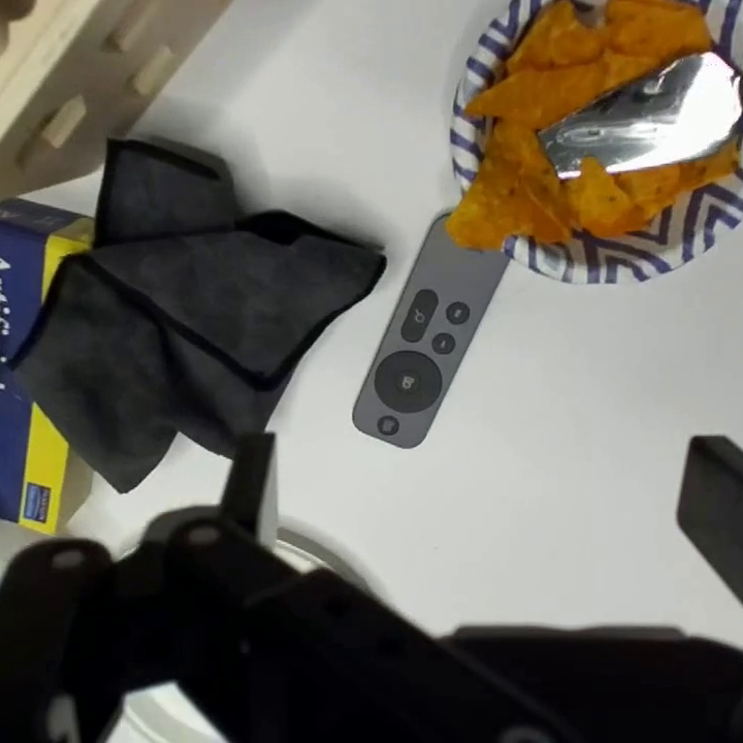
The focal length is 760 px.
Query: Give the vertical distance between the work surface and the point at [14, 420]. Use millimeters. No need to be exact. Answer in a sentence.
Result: It's 47 mm up.
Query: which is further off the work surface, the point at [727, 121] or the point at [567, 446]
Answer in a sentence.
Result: The point at [727, 121] is higher.
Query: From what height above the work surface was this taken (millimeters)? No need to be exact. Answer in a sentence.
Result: It's 416 mm up.
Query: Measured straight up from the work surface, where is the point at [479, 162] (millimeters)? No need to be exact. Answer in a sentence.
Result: It's 32 mm up.
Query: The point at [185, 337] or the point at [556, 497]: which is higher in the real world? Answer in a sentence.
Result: The point at [185, 337] is higher.
